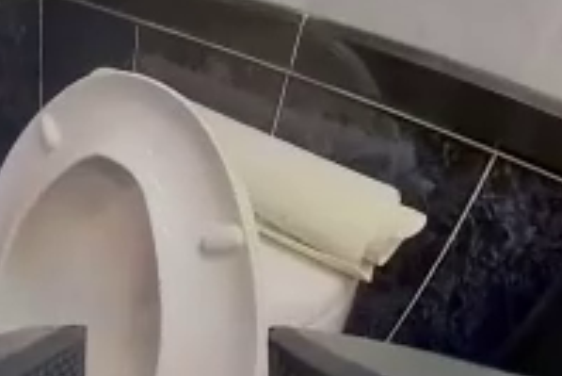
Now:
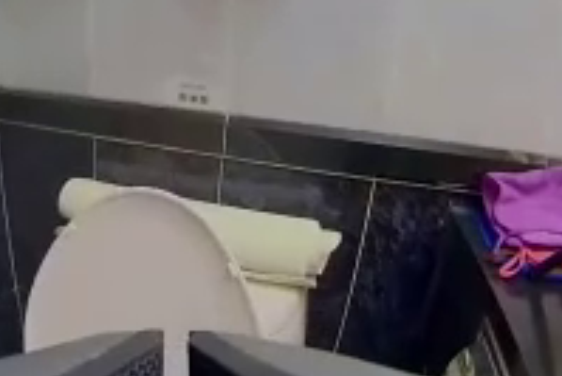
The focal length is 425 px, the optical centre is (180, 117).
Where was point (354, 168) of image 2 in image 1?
[466, 127]
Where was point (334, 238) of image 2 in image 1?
[415, 221]
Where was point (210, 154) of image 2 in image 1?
[274, 66]
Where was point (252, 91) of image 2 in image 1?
out of view
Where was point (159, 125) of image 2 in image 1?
[215, 18]
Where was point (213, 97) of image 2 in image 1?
out of view
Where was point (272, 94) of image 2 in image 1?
out of view
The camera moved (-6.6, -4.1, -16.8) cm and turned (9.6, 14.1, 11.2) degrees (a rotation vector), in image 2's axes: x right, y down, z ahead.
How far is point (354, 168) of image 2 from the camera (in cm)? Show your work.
Same point in image 1: (466, 127)
Lens distortion: too large to triangulate
Depth ≈ 59.2 cm
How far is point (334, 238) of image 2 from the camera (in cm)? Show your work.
Same point in image 1: (415, 221)
Lens distortion: too large to triangulate
Depth ≈ 58.2 cm
